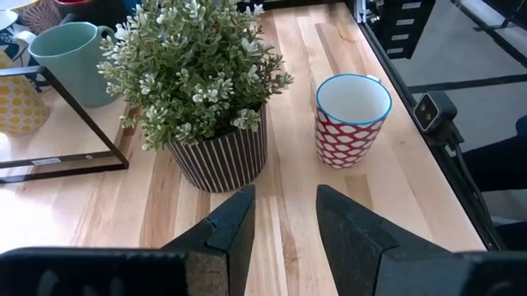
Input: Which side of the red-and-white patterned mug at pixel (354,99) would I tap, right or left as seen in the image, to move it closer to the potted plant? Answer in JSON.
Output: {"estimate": "right"}
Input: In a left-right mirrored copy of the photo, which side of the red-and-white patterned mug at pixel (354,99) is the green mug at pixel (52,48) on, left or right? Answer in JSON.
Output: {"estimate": "right"}
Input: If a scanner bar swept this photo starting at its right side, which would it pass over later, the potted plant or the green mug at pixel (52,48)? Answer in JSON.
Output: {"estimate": "the green mug"}
